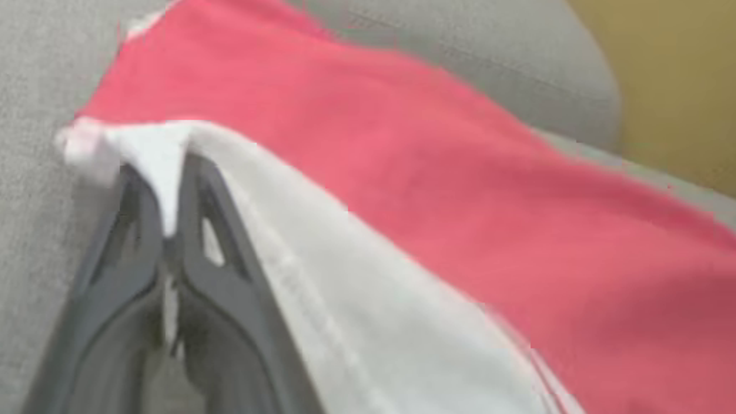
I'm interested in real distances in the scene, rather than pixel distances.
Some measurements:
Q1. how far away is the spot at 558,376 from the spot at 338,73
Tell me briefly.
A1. Roughly 11.1 centimetres in a straight line.

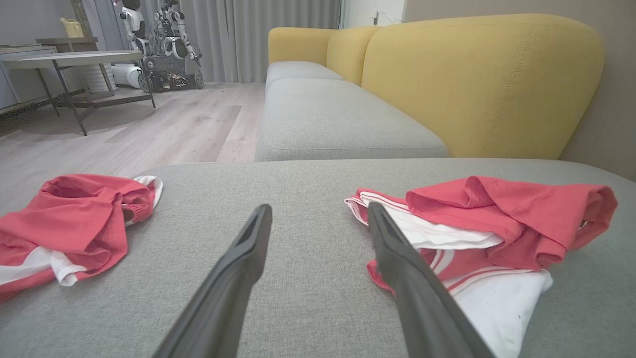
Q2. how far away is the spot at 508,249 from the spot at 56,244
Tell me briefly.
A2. Roughly 45.1 centimetres in a straight line.

